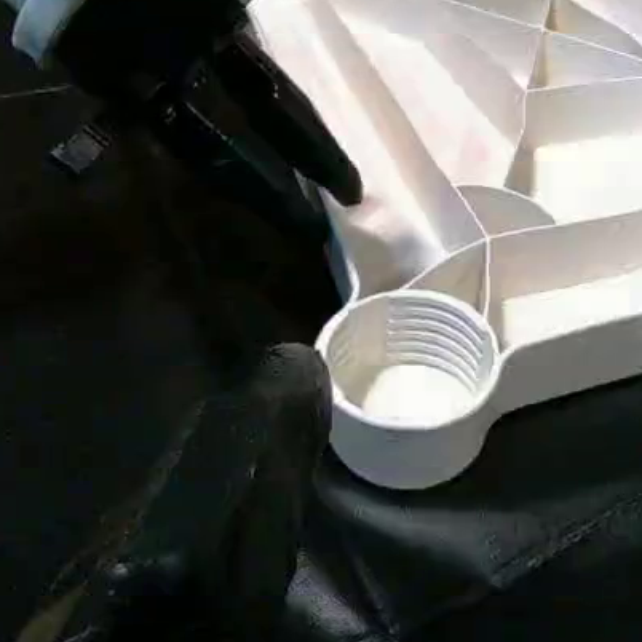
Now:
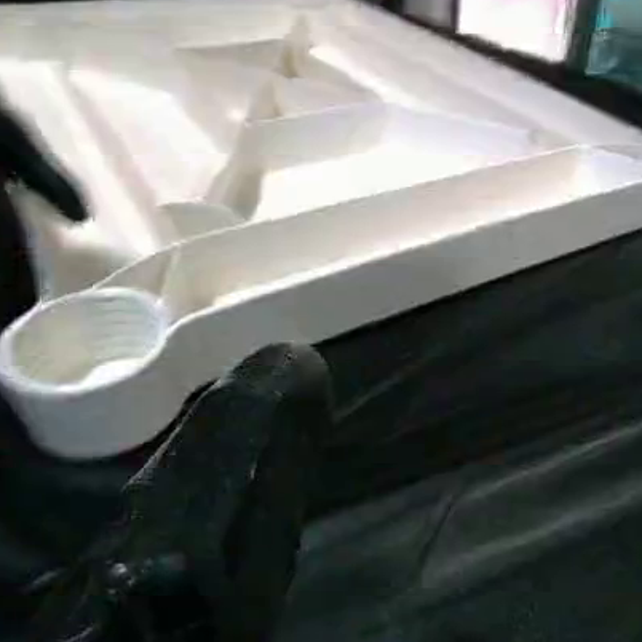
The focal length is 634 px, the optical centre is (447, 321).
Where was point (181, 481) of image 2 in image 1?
on the gripper
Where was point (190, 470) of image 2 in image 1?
on the gripper
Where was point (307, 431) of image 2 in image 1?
on the gripper
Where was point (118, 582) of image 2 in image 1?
on the gripper
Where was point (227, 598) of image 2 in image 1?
on the gripper
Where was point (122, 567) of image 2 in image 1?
on the gripper
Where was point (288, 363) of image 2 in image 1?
on the gripper
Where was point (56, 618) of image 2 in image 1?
on the gripper
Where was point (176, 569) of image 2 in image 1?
on the gripper
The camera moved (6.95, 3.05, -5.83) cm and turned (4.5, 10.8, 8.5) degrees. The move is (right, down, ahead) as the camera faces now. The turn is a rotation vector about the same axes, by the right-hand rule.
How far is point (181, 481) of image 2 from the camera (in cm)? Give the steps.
Match in image 1: it moves with the camera, so can't triangulate
Depth by eye ≈ 6.5 cm
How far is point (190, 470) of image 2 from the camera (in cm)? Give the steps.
Match in image 1: it moves with the camera, so can't triangulate
Depth by eye ≈ 6.7 cm
